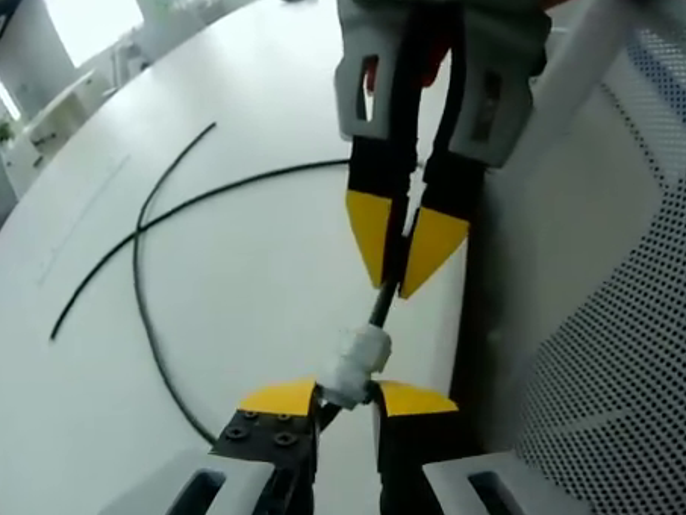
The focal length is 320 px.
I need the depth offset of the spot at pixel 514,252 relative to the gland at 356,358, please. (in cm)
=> 12.2
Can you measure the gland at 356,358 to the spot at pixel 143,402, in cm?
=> 22.8
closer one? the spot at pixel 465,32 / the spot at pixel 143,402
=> spot at pixel 465,32
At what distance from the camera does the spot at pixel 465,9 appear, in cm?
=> 8.3
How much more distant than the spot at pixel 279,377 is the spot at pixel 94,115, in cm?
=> 58.2
